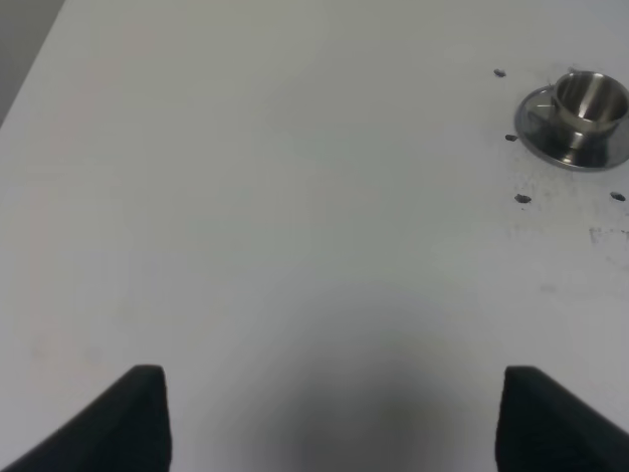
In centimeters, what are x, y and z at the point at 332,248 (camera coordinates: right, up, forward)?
(1.3, -0.9, 43.4)

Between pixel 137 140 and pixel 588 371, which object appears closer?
pixel 588 371

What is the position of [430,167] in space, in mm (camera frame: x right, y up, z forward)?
(91, 54, 478)

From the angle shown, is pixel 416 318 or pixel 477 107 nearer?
pixel 416 318

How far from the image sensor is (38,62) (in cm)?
54.2

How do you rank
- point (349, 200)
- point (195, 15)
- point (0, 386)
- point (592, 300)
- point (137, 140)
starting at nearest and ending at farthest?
point (0, 386)
point (592, 300)
point (349, 200)
point (137, 140)
point (195, 15)

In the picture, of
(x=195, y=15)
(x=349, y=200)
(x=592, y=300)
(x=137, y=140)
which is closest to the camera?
(x=592, y=300)

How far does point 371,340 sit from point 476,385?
0.070 metres

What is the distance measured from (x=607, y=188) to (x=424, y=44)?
207 mm

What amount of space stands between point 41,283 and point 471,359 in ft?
0.950

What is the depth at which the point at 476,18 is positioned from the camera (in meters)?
0.581

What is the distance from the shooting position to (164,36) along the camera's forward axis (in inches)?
22.16

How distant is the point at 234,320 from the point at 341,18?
0.326m

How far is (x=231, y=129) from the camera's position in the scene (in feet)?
1.637

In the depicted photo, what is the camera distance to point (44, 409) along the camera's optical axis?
0.369 m

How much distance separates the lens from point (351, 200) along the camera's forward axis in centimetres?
45.9

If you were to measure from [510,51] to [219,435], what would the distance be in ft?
1.364

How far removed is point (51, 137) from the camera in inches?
19.42

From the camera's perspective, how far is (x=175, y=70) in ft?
1.762

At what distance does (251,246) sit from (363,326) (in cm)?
9.9

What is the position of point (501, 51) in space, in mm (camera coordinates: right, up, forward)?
(170, 167, 555)

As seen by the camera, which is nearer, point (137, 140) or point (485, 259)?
point (485, 259)

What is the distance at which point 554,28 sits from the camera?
1.883 ft
